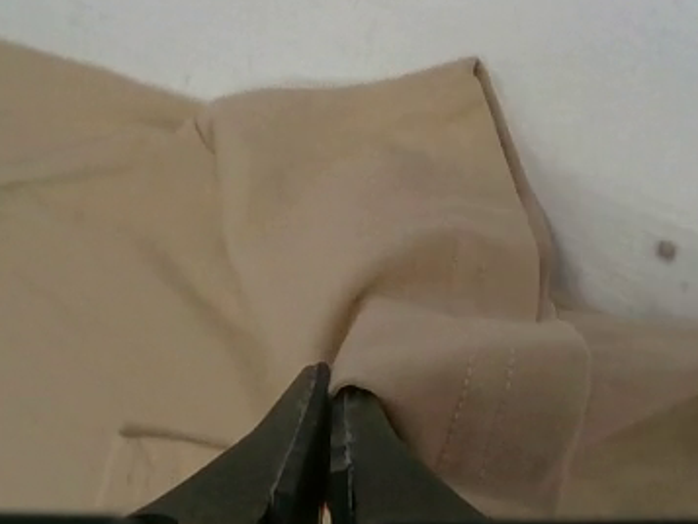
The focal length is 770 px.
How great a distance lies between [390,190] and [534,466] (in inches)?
4.20

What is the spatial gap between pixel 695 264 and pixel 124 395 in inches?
8.21

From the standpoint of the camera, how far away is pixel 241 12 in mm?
287

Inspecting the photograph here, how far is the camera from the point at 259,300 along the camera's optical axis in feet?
0.835

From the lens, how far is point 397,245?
8.78 inches

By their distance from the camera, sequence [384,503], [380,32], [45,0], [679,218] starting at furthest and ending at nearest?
[45,0] > [380,32] > [679,218] > [384,503]

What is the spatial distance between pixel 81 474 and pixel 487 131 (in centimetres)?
20.4

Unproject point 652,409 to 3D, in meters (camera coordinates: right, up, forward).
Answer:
(0.086, -0.042, 0.213)

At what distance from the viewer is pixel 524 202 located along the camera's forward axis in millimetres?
236

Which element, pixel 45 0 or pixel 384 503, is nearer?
pixel 384 503

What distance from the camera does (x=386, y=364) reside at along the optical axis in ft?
0.452

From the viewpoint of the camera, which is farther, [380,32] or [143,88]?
[143,88]

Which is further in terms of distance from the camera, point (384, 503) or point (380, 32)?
point (380, 32)

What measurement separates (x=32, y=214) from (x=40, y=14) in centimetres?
8.5

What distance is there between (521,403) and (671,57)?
0.427 ft

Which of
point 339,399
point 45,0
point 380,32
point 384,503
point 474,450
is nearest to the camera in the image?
point 384,503

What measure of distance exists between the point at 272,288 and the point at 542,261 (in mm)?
86

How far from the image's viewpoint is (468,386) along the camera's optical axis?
14.3 centimetres

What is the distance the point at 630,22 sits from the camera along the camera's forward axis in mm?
230

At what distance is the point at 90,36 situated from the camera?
1.037 feet

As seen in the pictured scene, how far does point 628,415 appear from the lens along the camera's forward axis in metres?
0.214

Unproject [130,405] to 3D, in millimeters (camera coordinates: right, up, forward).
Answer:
(-84, -56, 294)

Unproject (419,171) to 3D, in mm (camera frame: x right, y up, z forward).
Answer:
(22, 28, 243)
